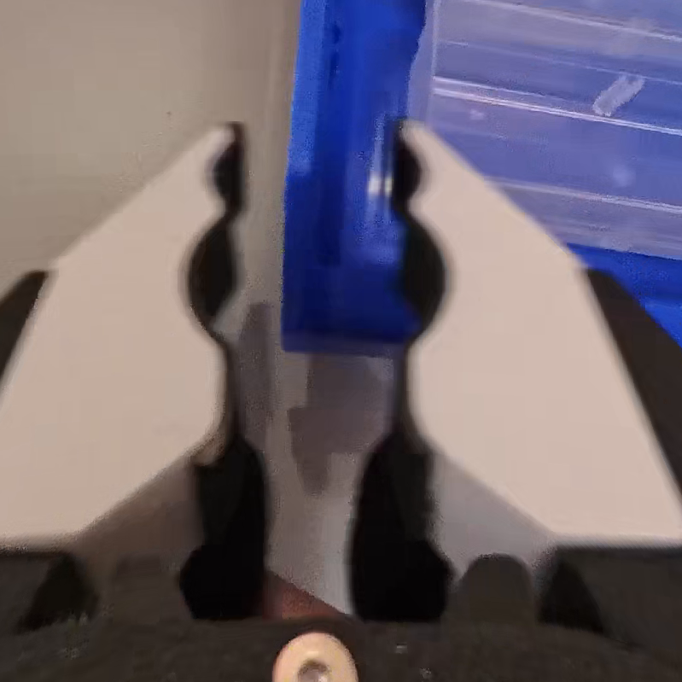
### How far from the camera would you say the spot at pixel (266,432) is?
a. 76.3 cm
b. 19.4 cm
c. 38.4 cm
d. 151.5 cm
b.

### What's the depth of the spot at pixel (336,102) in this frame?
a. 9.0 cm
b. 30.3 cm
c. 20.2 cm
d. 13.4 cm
c.

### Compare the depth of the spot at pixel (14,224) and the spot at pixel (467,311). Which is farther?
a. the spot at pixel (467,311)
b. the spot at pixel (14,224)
b.

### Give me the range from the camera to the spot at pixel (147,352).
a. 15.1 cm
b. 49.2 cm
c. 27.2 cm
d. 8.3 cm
d.

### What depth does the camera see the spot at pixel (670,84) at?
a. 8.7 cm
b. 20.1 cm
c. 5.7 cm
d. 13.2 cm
b.

